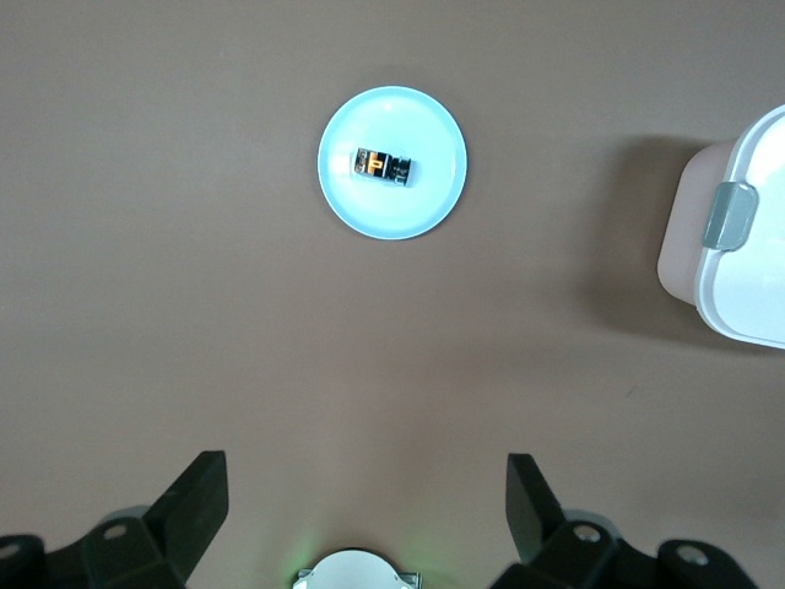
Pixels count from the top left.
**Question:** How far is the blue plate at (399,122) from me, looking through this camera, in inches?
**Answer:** ~23.2in

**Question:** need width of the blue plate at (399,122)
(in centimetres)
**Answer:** ~18.5cm

